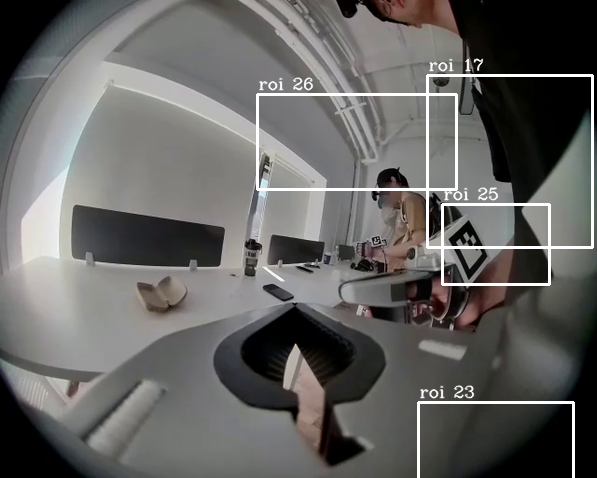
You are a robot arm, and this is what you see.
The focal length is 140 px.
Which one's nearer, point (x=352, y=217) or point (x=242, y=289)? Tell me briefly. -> Point (x=242, y=289) is nearer the lens.
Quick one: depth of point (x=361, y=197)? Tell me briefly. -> About 3.00 m.
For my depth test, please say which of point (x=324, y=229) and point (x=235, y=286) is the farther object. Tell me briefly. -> point (x=324, y=229)
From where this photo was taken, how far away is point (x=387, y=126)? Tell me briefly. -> 2.56 m or so.
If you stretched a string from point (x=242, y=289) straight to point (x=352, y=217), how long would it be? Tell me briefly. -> 2.61 m
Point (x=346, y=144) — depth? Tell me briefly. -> Maybe 2.41 m.
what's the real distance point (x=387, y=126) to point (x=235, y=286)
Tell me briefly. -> Around 4.32 m.
